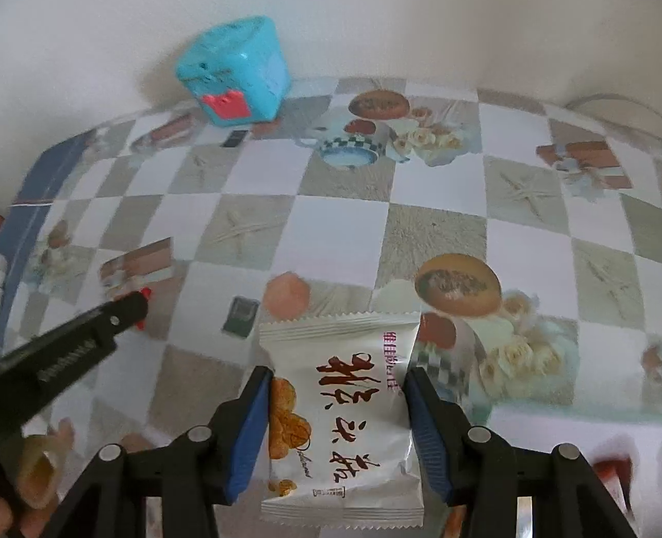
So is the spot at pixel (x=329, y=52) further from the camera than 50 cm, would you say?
no
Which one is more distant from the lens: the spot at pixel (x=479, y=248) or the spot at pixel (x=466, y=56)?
the spot at pixel (x=466, y=56)
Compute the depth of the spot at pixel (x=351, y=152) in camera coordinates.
23.7 cm
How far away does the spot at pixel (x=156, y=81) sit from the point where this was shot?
30.9 cm
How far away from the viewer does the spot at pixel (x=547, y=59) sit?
19.4 cm
